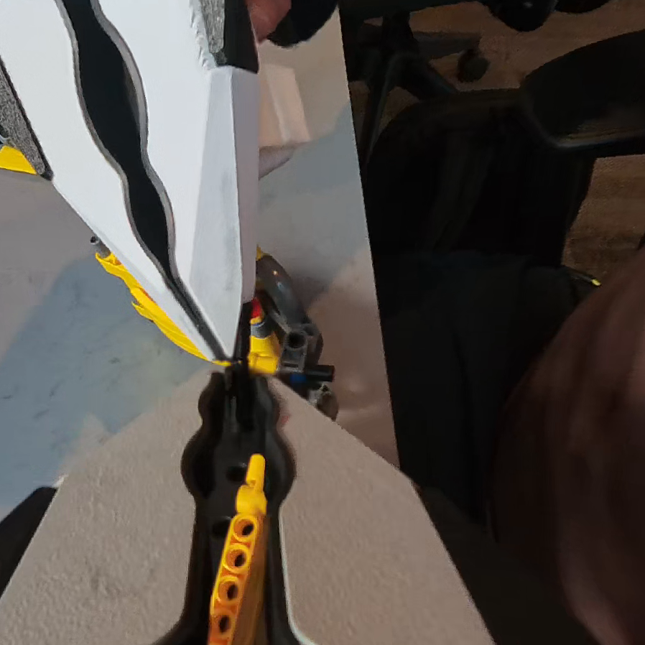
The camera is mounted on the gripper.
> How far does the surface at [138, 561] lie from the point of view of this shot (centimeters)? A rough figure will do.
~7 cm.
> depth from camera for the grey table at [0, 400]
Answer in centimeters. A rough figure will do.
~23 cm.
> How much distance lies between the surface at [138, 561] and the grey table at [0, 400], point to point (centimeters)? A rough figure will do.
~19 cm.
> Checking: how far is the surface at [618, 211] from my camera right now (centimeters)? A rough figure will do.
~137 cm.
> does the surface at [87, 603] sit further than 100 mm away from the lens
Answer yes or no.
No.
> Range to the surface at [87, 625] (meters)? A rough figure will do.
~0.06 m.
